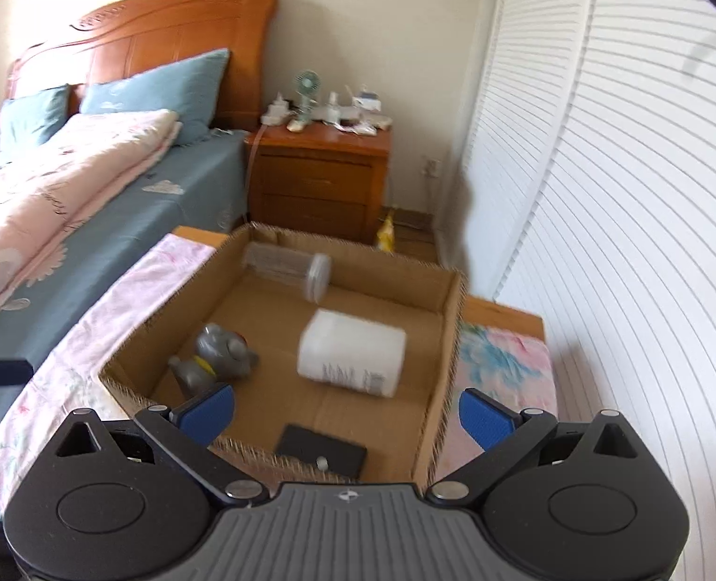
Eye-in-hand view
- Estimate the true distance between the spot at pixel (66,255) and the bed near (78,183).
- 208 mm
- Out of the white bottle near (353,354) and the spot at pixel (557,210), which one is the farther away?
- the spot at pixel (557,210)
- So how far is the spot at pixel (413,149) from the spot at pixel (104,57)?
- 1487 mm
- Depth reading at the wooden nightstand near (320,183)?
- 1135 mm
- Find a cardboard box and give the pixel.
- (447,361)
